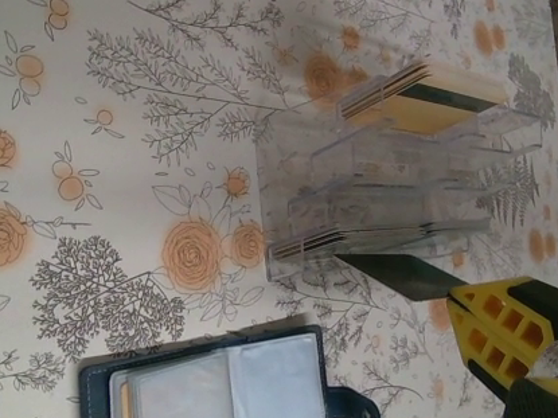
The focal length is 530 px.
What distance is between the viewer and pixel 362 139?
0.287 m

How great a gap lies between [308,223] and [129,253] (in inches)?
4.19

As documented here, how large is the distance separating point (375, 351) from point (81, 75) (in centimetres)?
27.9

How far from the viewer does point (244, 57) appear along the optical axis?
0.337 metres

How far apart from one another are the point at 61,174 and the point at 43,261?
0.140 feet

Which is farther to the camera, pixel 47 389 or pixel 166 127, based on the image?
pixel 166 127

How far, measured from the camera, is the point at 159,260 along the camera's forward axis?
0.278 metres

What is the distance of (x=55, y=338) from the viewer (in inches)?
9.25

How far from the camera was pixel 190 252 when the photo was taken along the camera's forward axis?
11.49 inches

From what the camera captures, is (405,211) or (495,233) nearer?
(405,211)

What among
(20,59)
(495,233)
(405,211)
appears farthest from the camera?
(495,233)

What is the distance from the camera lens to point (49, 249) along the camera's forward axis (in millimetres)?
237

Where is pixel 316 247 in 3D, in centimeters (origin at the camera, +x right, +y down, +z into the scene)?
(2.1, 2.3, 30.5)

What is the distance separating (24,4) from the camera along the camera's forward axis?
242 millimetres

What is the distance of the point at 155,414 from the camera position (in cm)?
25.0

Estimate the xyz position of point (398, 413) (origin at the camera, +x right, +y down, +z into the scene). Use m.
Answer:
(0.091, 0.156, 0.404)

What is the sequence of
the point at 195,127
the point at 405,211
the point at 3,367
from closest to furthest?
the point at 3,367 < the point at 195,127 < the point at 405,211

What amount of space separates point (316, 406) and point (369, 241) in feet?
0.350

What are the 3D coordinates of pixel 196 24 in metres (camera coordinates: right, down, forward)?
(-0.050, -0.111, 0.314)

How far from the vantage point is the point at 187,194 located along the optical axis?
29.5 cm

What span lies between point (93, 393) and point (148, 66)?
17.3 cm

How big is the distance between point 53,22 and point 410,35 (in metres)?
0.331

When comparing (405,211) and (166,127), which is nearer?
(166,127)
